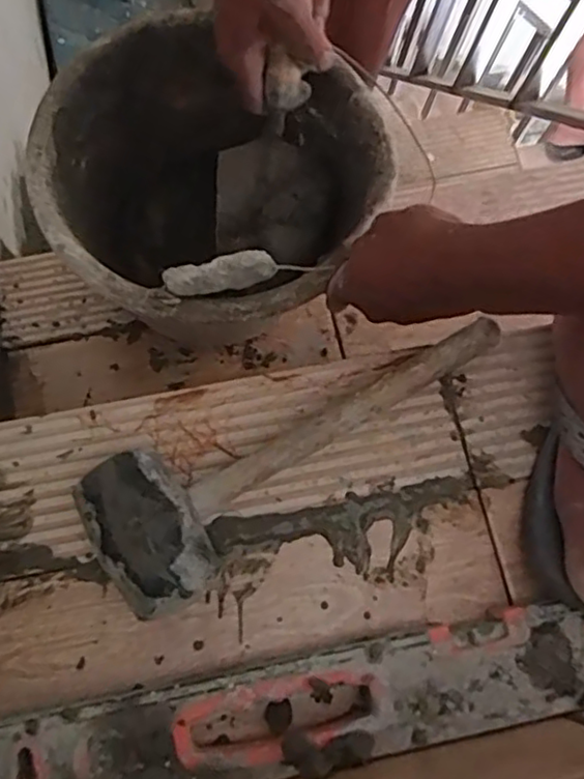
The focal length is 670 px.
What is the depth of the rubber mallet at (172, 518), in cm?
41.2
